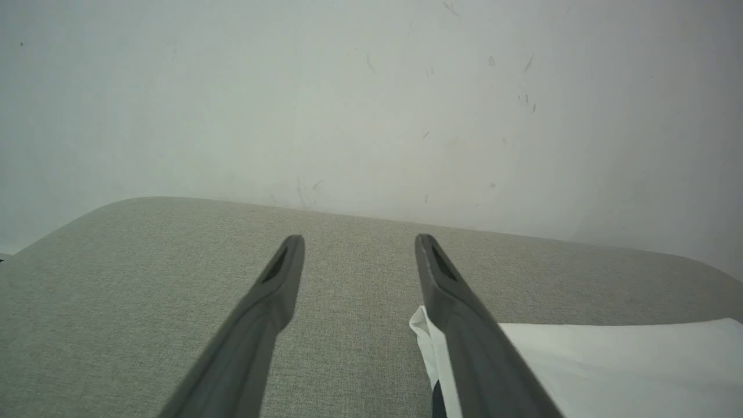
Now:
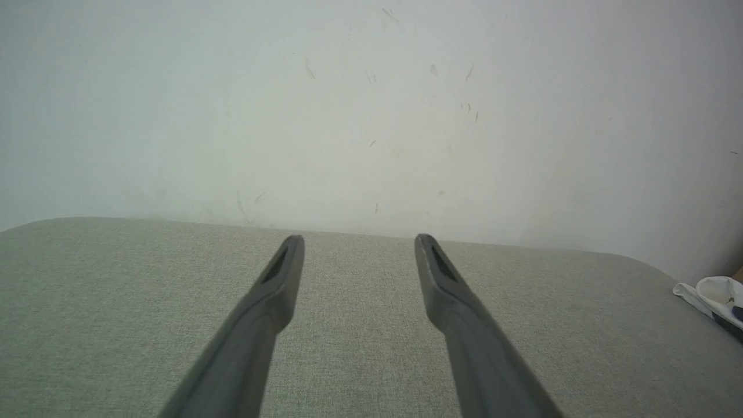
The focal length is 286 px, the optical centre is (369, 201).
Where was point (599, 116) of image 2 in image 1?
[666, 109]
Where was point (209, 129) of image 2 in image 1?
[276, 120]
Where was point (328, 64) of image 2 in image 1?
[387, 58]
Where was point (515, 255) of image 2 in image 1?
[570, 249]
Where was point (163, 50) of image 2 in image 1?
[240, 48]
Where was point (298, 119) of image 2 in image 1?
[356, 111]
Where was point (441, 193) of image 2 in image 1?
[492, 185]
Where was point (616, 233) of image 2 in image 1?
[680, 235]
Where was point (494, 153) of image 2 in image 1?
[550, 146]
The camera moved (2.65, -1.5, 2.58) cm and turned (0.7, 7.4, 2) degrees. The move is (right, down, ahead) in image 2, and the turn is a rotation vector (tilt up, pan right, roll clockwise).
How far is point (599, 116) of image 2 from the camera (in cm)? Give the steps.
Same point in image 1: (666, 109)
Lens distortion: too large to triangulate
Depth by eye ≈ 53.3 cm
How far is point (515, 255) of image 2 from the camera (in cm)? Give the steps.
Same point in image 1: (570, 249)
Lens distortion: small
Corrected for the turn = (570, 249) rotated by (-0.7, -7.4, -2) degrees = (521, 243)
Disparity in y = 243 − 255 = -12 px
Pixels from centre = 243 − 201 = 42 px
Depth = (focal length × move down − pixels from centre × move ahead) / disparity = (286 × (-1.5) − 42 × 2.58) / (-12) = (-429 − 108.36) / (-12) = -537.36 / (-12) = 44.8 cm
